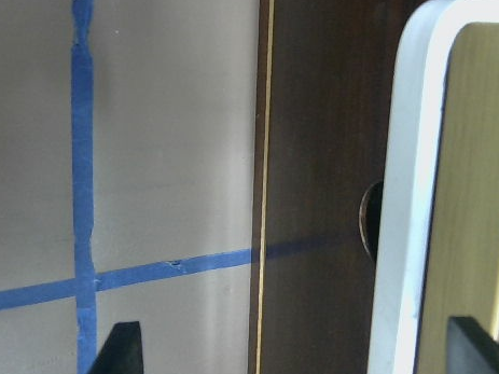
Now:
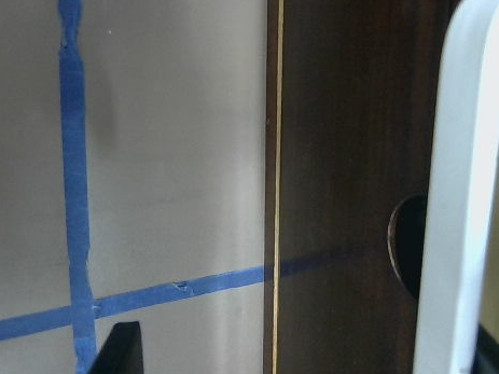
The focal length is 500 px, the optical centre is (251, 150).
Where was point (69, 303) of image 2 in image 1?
[73, 276]
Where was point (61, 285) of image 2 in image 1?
[67, 259]
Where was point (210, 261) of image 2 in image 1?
[202, 242]
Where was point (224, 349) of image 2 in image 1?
[213, 325]
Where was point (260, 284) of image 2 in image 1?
[247, 265]
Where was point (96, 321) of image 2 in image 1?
[97, 294]
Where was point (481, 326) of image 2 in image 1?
[429, 286]
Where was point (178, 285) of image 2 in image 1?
[172, 263]
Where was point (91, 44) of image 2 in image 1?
[99, 42]
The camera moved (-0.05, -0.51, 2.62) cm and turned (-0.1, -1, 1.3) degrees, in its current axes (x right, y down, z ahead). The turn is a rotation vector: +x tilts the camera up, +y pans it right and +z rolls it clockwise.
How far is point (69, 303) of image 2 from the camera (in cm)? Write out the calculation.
In image 1: (73, 276)
Lens distortion: small
With the camera's turn undone = (73, 276) rotated by (0.1, 1, -1.3) degrees = (86, 278)
Disparity in y = 278 − 303 = -25 px
Pixels from centre = 278 − 150 = 128 px
Depth = (focal length × move down − pixels from centre × move ahead) ÷ disparity = (500 × (-0.51) − 128 × 2.62) ÷ (-25) = (-255 − 335.36) ÷ (-25) = -590.36 ÷ (-25) = 23.6 cm
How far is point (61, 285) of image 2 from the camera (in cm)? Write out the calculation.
In image 1: (67, 259)
Lens distortion: small
With the camera's turn undone = (67, 259) rotated by (0.1, 1, -1.3) degrees = (79, 261)
Disparity in y = 261 − 285 = -24 px
Pixels from centre = 261 − 150 = 111 px
Depth = (focal length × move down − pixels from centre × move ahead) ÷ disparity = (500 × (-0.51) − 111 × 2.62) ÷ (-24) = (-255 − 290.82) ÷ (-24) = -545.82 ÷ (-24) = 22.7 cm
